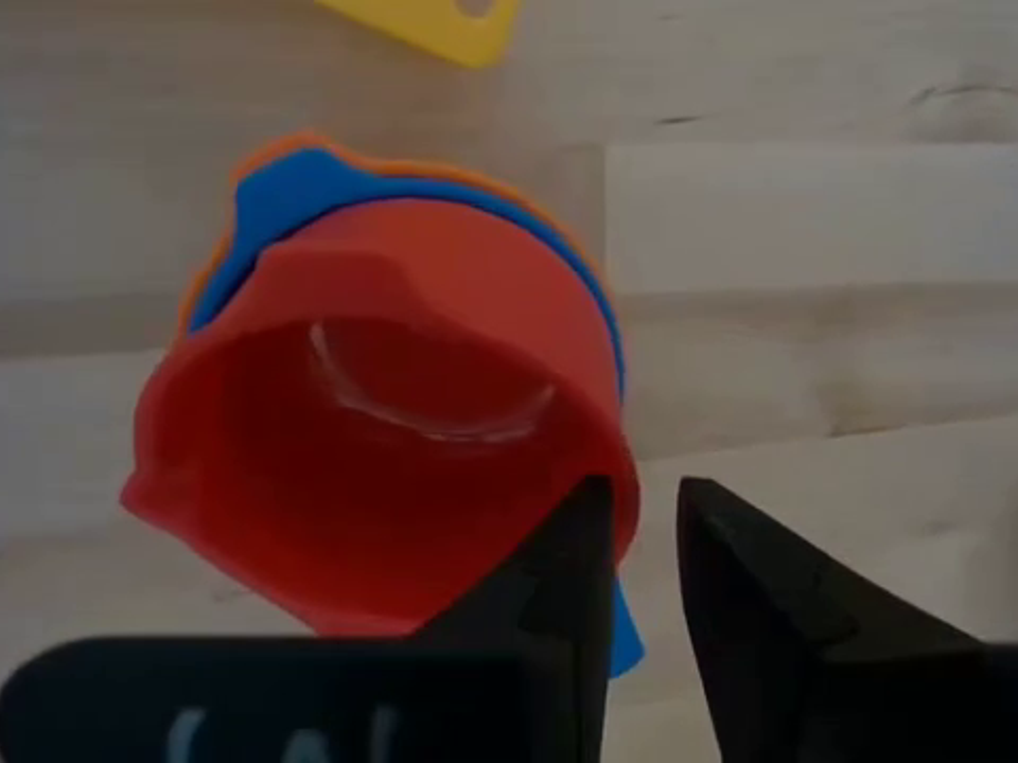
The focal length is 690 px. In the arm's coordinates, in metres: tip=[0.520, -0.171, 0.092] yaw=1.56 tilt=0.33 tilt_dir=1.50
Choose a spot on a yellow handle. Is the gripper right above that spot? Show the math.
Yellow handle: pixel (465, 39)
Where the gripper would land: (574, 409)
Offset right in the image ≈ -0.014 m
Offset up in the image ≈ 0.073 m
Image right, in the arm's axes = (cos(yaw), sin(yaw)) = (cos(1.56), sin(1.56)) = (0.011, 1.000)
Image up, in the arm's axes = (-sin(yaw), cos(yaw)) = (-1.000, 0.011)
Move = offset right · image right + offset up · image up = -0.014 · (0.011, 1.000) + 0.073 · (-1.000, 0.011) = (-0.073, -0.013) m
Target = tip + move = (0.520, -0.171) + (-0.073, -0.013) = (0.447, -0.184) m
Distance to move = √((-0.073)² + (-0.013)²) = 0.074 m
Lined up (within 0.02 m)? 0.074 ≥ 0.02, so no
